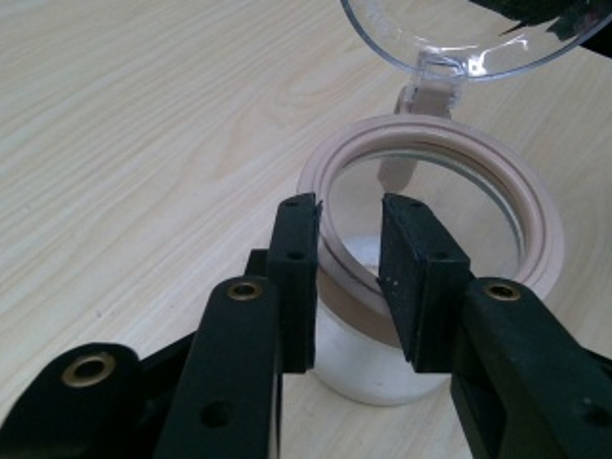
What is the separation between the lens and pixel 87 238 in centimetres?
21.9

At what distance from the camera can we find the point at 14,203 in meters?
0.230

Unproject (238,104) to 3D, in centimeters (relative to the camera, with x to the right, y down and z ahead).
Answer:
(-4.5, -8.4, 28.1)

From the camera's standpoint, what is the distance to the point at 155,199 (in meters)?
0.234

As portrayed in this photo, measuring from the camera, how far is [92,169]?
245 mm

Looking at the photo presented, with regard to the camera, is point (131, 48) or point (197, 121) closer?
point (197, 121)

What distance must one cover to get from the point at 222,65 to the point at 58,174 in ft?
0.443

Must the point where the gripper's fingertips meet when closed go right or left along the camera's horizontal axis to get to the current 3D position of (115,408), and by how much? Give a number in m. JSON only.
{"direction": "left", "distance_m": 0.038}

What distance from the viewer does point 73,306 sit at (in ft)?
0.649

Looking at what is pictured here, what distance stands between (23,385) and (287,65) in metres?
0.251

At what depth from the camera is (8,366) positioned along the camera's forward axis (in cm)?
18.2

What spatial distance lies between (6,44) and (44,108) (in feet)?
0.271

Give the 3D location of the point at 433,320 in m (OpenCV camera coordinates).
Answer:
(0.023, 0.016, 0.074)

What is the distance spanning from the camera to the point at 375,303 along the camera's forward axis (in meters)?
0.098

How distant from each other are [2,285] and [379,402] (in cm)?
18.4

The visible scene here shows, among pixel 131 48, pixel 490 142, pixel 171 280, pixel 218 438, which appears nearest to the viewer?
pixel 218 438

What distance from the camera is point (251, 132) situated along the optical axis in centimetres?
26.6

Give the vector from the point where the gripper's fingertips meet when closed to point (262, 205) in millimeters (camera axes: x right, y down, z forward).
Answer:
(-38, -16, 124)

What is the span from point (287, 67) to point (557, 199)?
0.667ft

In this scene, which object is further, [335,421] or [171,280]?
[171,280]

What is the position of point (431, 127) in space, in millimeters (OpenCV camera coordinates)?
(42, -34, 138)

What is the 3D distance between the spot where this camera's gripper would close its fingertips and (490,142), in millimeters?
60

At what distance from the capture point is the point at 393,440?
0.169 m

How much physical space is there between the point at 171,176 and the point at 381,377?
16.3 centimetres

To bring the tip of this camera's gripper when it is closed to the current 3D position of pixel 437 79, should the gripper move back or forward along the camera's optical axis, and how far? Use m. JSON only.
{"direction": "forward", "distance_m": 0.031}

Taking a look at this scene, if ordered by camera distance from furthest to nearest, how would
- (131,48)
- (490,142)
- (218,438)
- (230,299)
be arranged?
(131,48)
(490,142)
(230,299)
(218,438)

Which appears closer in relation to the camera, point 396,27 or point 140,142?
point 396,27
